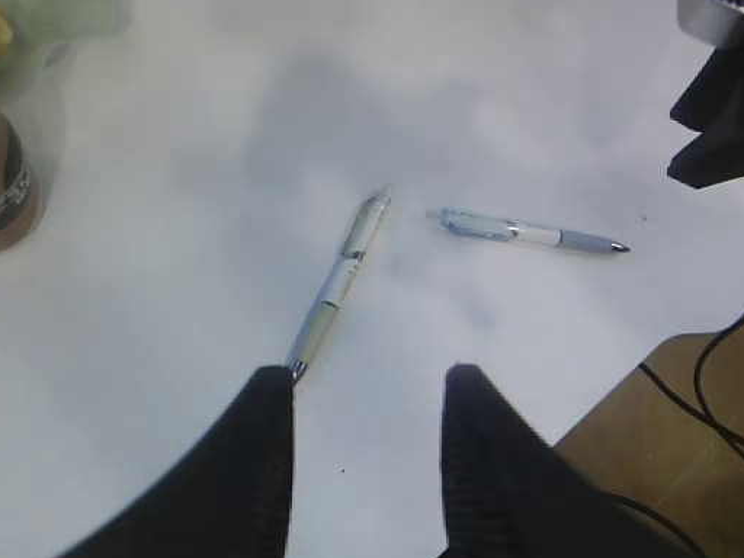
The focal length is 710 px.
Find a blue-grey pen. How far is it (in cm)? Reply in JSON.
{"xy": [458, 223], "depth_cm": 47.8}
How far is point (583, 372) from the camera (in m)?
0.468
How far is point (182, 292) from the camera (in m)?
0.420
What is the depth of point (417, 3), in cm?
54.1
